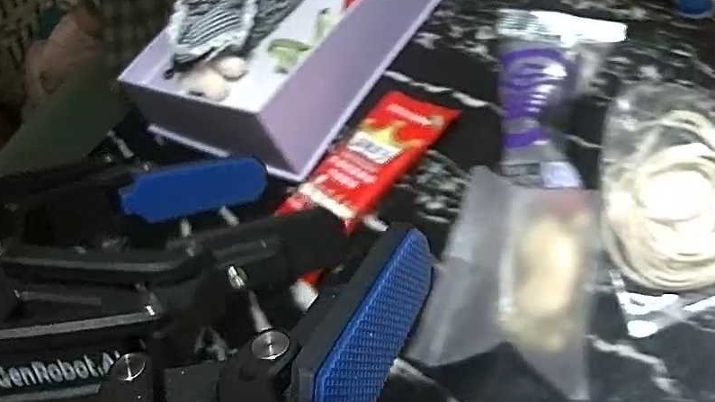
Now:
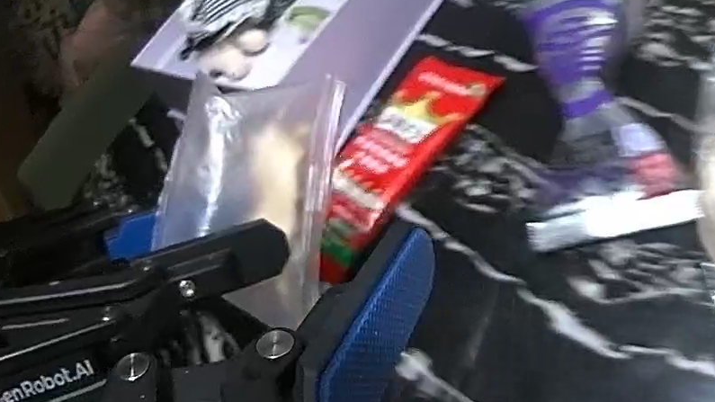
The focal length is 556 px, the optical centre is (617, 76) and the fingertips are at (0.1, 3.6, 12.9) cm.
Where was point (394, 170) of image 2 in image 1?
[363, 186]
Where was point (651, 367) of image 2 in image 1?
[580, 349]
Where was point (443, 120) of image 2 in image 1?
[407, 145]
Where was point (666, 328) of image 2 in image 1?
[587, 318]
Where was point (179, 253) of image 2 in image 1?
[226, 236]
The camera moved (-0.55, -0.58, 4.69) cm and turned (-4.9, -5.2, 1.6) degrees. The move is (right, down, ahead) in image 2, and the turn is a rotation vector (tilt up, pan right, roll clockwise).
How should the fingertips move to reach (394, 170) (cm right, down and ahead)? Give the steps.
In image 1: (363, 186)
Lens distortion: too large to triangulate
Depth by eye: about 24.8 cm
Right of the camera: about -10.7 cm
Down from the camera: about 4.5 cm
Offset = (right, down, depth) - fingertips = (-10.7, 4.5, 24.8) - (0.1, 3.6, 12.9) = (-10.8, 0.9, 11.9) cm
Would the fingertips close on that exact spot? no
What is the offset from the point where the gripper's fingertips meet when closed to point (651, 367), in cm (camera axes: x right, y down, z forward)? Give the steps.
In image 1: (580, 349)
Lens distortion: large, but it has little effect on this depth
Corrected for the turn = (580, 349) rotated by (4.9, 5.2, -1.6) degrees = (638, 292)
Shift in y = 292 - 367 = -75 px
Pixels from centre = 292 - 76 = 216 px
Depth = (focal length * move down - pixels from centre * move ahead) / shift = (556 * (-0.58) - 216 * 4.69) / (-75) = (-322.48 - 1013.04) / (-75) = -1335.52 / (-75) = 17.8 cm
Right of the camera: about 1.2 cm
Down from the camera: about 10.4 cm
Offset = (right, down, depth) - fingertips = (1.2, 10.4, 17.8) - (0.1, 3.6, 12.9) = (1.1, 6.8, 4.9) cm
Would the fingertips close on that exact spot? no
